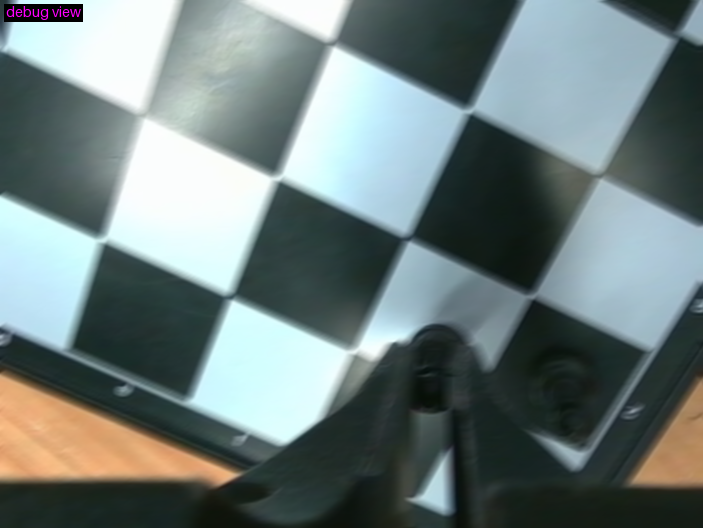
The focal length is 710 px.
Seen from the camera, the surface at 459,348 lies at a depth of 13.9 centimeters.
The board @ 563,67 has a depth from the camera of 14.2 centimeters.
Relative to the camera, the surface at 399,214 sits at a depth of 15.9 centimeters.
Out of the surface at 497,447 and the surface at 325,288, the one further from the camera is the surface at 325,288.
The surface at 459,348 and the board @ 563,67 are 6.2 centimeters apart.
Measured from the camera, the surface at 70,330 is 18.4 centimeters away.
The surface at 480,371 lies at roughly 12.3 centimeters from the camera.
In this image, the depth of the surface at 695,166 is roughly 14.4 centimeters.
